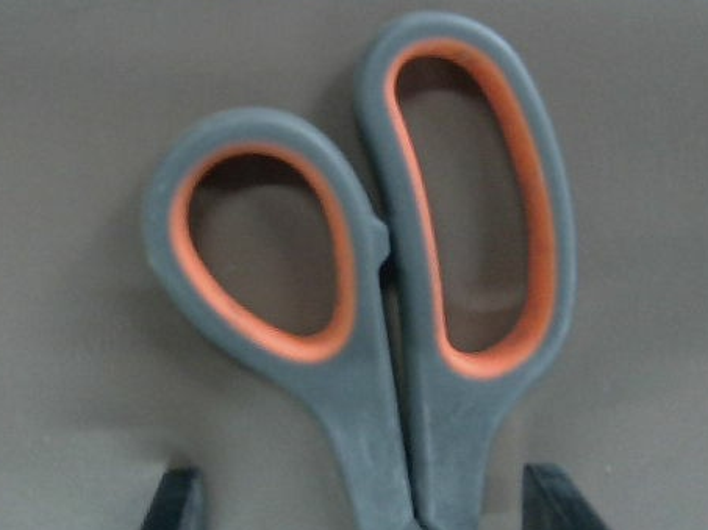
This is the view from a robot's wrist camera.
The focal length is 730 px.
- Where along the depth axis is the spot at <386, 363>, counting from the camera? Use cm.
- 13.9 centimetres
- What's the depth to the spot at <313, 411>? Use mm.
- 139 millimetres
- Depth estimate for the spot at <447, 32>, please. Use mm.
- 136 millimetres
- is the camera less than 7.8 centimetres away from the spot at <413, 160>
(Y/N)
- N
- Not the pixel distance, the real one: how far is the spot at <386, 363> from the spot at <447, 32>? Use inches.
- 2.5 inches
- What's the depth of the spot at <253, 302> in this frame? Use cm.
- 14.1 centimetres
